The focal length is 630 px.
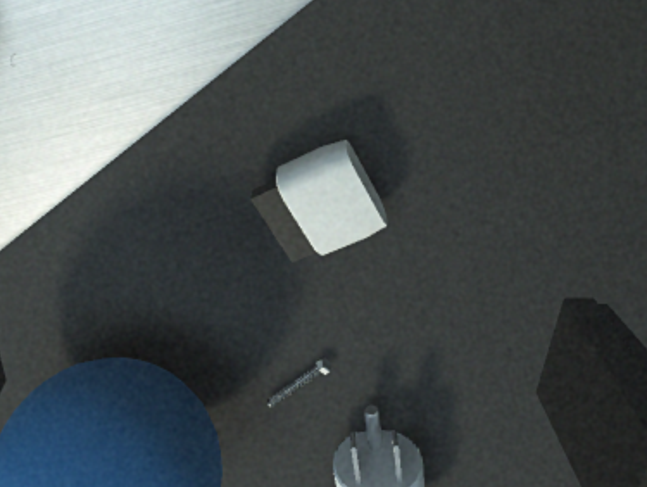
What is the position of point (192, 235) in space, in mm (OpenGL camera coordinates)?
(-38, 2, -177)

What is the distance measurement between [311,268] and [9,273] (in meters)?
0.092

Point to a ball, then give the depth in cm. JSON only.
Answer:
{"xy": [104, 484], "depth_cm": 15.4}

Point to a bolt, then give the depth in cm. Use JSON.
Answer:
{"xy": [301, 380], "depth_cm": 20.5}

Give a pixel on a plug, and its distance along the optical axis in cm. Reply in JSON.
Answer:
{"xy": [320, 202], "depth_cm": 15.6}

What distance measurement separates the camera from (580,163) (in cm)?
16.5

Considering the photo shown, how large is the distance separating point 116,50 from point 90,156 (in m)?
0.031

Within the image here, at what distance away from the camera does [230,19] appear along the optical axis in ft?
0.469

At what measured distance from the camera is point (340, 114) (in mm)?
156

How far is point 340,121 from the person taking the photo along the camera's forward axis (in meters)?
0.157

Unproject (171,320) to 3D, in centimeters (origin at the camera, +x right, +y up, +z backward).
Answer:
(-4.8, -2.4, -19.5)

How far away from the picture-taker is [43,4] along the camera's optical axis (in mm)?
140

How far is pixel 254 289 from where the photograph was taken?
0.616ft

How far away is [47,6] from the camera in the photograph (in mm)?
140

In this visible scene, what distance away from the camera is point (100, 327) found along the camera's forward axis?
196 millimetres
